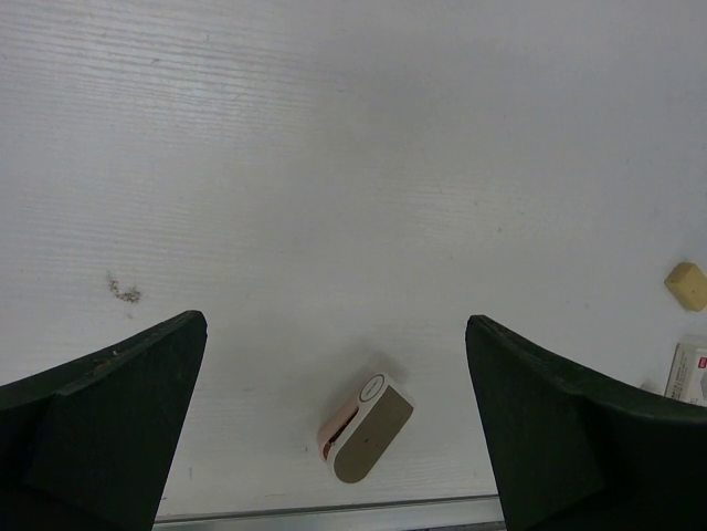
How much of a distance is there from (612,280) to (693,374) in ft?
0.33

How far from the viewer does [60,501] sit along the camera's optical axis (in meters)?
0.08

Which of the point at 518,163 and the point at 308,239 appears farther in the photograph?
the point at 518,163

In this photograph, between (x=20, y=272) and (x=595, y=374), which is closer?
(x=595, y=374)

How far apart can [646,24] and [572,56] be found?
0.206 feet

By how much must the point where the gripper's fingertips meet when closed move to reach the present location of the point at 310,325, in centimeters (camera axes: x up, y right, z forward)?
(-1.6, -1.8, 11.9)

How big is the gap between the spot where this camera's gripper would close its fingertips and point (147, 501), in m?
0.07

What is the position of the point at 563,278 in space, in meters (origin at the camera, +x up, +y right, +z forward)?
(-0.004, 0.153, 0.305)

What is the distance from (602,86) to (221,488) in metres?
0.37

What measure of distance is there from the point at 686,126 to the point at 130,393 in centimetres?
39.0

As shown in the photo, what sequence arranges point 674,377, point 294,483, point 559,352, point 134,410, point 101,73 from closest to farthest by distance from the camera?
point 134,410 < point 101,73 < point 294,483 < point 559,352 < point 674,377

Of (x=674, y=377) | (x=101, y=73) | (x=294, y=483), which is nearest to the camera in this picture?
(x=101, y=73)

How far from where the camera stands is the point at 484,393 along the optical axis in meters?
0.13

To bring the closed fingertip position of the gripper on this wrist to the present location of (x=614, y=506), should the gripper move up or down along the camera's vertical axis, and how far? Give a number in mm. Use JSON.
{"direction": "down", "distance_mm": 20}

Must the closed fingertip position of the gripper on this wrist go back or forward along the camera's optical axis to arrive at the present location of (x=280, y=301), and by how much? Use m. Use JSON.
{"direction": "forward", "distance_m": 0.113}

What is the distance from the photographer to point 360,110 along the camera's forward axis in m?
0.26

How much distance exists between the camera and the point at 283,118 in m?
0.25

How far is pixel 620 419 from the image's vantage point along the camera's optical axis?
0.213 feet

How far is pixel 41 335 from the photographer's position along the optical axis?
0.774ft

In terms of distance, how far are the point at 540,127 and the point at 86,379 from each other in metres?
0.29

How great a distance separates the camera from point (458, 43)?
0.875 feet

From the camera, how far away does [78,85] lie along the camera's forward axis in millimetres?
224

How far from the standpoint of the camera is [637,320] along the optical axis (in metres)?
0.32

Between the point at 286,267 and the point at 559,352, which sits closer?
the point at 286,267

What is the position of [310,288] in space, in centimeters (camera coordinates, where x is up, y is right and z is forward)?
(-1.0, -2.3, 26.6)

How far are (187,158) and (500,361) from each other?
201mm

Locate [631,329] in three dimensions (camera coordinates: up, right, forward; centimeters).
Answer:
(-4.3, 21.4, 32.4)
